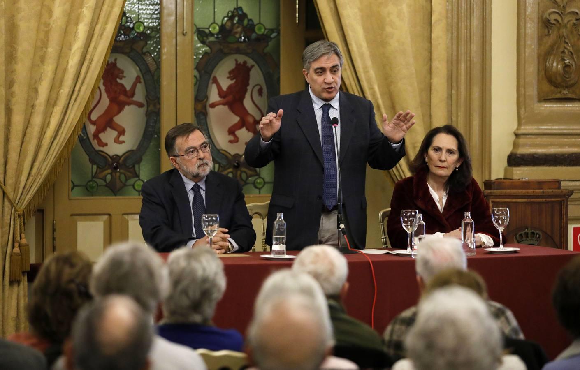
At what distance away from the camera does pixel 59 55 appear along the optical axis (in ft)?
32.4

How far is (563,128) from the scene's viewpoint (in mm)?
10992

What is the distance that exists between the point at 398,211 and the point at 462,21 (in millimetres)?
2794

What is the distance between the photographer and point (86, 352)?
292cm

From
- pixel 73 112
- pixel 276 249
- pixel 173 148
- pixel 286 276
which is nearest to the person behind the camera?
pixel 286 276

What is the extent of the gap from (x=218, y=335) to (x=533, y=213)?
5.89 metres

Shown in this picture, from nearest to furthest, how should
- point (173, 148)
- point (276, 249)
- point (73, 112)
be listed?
point (276, 249)
point (173, 148)
point (73, 112)

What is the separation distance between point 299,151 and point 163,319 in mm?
3871

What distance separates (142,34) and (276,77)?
1.15 meters

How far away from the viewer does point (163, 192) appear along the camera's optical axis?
27.0ft

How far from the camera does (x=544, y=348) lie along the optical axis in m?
7.00

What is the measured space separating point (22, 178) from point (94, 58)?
3.21 feet

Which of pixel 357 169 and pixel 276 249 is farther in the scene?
pixel 357 169

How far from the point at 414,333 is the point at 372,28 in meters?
7.90

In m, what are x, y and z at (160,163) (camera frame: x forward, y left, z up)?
(11.40, 1.00, 0.17)

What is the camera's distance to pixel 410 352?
9.96ft

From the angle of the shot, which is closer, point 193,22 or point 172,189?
point 172,189

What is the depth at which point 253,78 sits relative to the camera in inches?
460

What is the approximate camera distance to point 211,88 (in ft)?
37.9

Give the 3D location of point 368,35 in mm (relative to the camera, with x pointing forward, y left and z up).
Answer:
(10781, -577, 1092)

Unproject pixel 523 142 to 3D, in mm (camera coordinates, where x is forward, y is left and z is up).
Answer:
(10906, -1726, 312)

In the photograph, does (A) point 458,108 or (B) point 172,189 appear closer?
(B) point 172,189

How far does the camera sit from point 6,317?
9.49m
